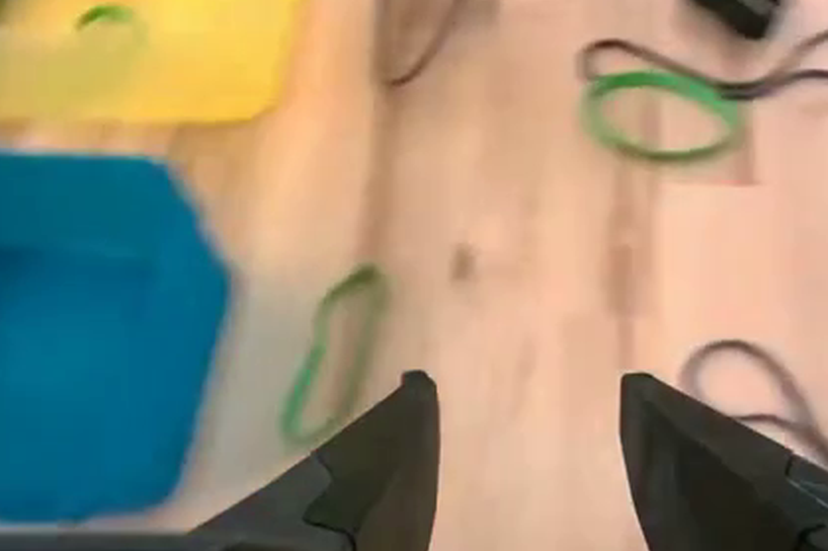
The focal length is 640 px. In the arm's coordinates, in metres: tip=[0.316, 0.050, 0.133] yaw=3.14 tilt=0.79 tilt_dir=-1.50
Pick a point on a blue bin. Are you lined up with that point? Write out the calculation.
Blue bin: at (30, 273)
Going straight down, the gripper lands at: (534, 502)
Offset right in the picture ≈ -0.222 m
Offset up in the picture ≈ 0.101 m
Picture right, in the arm's axes = (cos(yaw), sin(yaw)) = (cos(3.14), sin(3.14)) = (-1.000, 0.002)
Picture up, in the arm's axes = (-sin(yaw), cos(yaw)) = (-0.002, -1.000)
Move = offset right × picture right + offset up × picture up = -0.222 × (-1.000, 0.002) + 0.101 × (-0.002, -1.000) = (0.222, -0.101) m
Target = tip + move = (0.316, 0.050) + (0.222, -0.101) = (0.538, -0.051) m
Length of the move = √(0.222² + (-0.101)²) = 0.244 m
Lined up (within 0.02 m)? 0.244 ≥ 0.02, so no
